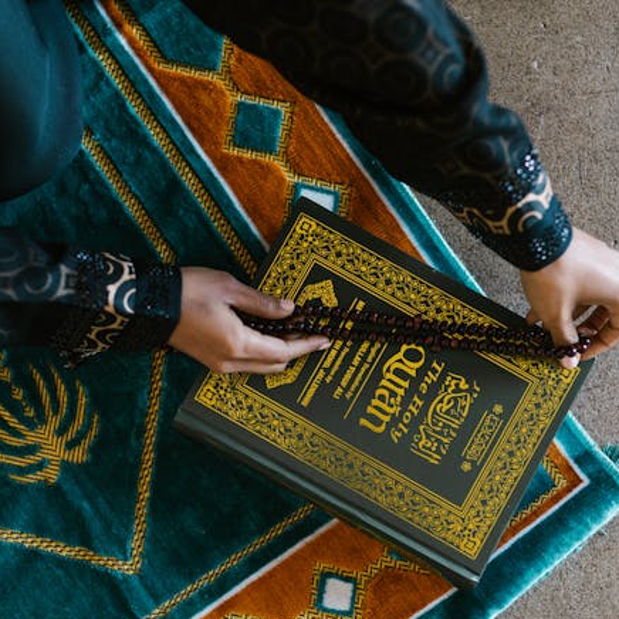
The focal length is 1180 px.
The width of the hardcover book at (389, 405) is 7in.
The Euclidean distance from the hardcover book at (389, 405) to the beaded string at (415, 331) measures 2in.
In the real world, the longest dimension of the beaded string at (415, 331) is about 10in.
